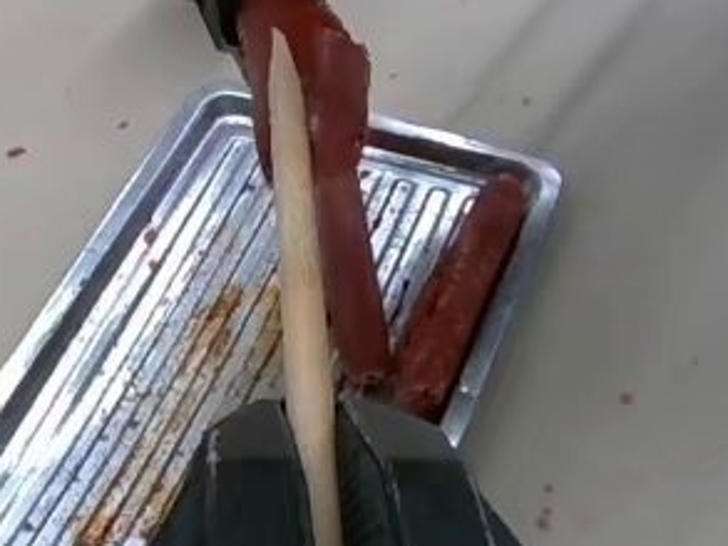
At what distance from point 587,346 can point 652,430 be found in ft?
0.099

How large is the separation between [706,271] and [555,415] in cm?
6.8

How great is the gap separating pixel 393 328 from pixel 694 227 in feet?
0.313

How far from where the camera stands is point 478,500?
74mm

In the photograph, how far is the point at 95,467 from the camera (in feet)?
0.882

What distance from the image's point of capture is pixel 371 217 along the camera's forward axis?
0.325m

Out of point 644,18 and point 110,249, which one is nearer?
point 110,249

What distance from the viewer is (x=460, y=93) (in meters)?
0.361

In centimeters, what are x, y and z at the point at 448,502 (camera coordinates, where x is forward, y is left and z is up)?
(7.3, -0.6, -1.7)

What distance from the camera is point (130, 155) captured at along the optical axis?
0.357 meters

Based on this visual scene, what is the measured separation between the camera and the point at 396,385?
27.3cm

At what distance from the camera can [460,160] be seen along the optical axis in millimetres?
335

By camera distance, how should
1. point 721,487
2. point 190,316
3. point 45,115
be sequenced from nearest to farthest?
1. point 721,487
2. point 190,316
3. point 45,115

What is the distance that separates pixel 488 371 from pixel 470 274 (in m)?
0.031

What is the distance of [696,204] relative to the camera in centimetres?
31.6

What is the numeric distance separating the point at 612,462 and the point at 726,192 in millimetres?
106

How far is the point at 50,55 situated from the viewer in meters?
0.400

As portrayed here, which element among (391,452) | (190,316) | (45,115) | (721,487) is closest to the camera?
(391,452)

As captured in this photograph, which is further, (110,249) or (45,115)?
(45,115)

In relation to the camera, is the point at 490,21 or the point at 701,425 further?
the point at 490,21

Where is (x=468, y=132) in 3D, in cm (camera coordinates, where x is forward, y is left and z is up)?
(34.7, -3.4, 4.7)

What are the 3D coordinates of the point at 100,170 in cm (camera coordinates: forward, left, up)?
(35.3, 9.6, 3.8)

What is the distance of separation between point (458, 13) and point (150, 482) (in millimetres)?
222
